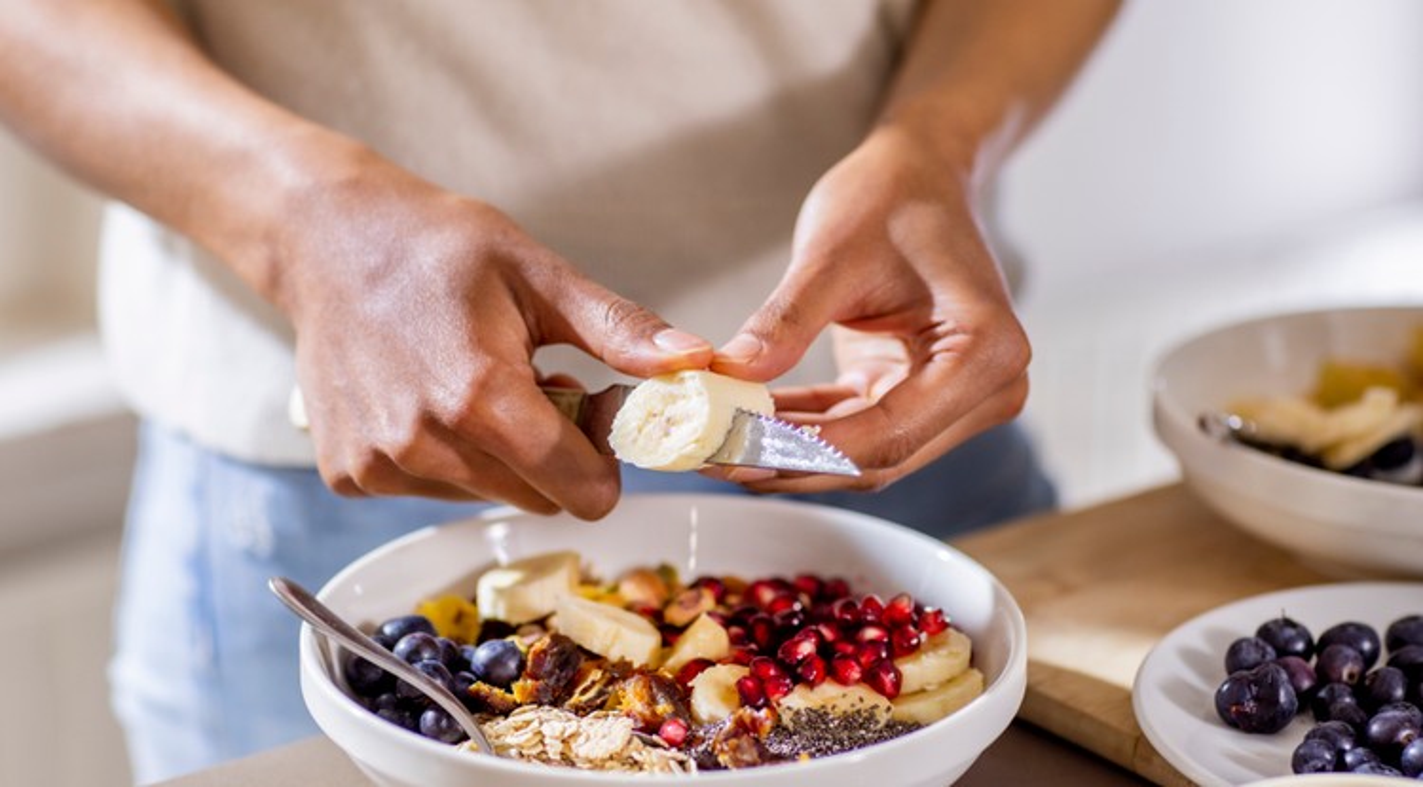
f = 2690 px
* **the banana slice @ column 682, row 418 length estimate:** 4.5 centimeters
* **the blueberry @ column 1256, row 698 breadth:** 1.7 centimeters
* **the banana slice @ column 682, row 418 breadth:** 2.6 centimeters
